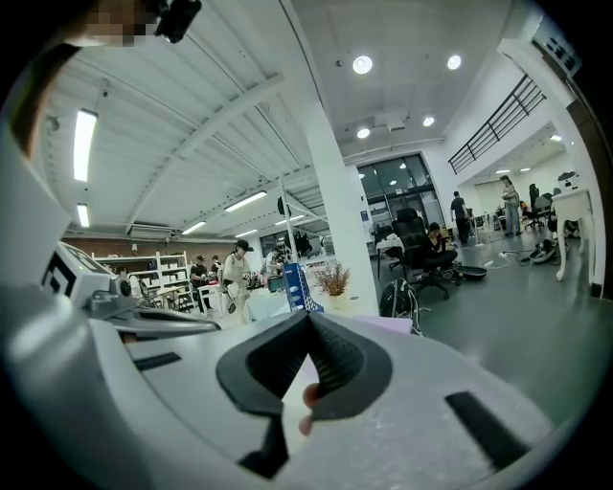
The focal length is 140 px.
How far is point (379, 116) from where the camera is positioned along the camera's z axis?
4240mm

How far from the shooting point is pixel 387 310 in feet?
3.370

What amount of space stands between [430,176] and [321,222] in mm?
6845

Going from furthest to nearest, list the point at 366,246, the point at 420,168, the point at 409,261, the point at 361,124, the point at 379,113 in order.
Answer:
the point at 420,168
the point at 361,124
the point at 379,113
the point at 409,261
the point at 366,246

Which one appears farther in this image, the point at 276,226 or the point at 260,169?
the point at 276,226

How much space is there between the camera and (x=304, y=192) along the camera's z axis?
1.815m

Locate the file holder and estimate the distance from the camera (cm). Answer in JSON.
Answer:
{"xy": [299, 287], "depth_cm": 75.2}

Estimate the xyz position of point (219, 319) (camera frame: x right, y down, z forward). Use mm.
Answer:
(-2043, 1825, 2784)

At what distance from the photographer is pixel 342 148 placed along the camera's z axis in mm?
5854

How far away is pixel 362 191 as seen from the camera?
6113 millimetres

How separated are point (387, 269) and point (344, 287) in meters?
3.171

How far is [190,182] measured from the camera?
2329 millimetres

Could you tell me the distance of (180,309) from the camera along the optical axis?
336.3 cm

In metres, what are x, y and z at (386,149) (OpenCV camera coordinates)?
(3.656, -4.247, 5.630)

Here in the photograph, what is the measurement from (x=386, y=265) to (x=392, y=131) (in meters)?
5.539

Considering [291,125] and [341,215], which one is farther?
[291,125]

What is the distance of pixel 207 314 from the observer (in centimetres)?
306.2

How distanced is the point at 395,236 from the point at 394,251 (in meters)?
0.600
